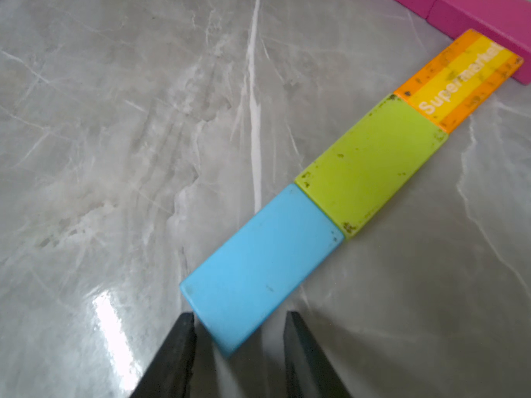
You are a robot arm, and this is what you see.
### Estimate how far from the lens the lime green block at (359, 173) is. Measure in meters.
about 0.104 m

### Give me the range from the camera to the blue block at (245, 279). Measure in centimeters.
about 9.4 cm

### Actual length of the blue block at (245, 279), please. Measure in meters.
about 0.057 m

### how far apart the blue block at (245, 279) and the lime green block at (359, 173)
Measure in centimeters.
about 5.9 cm

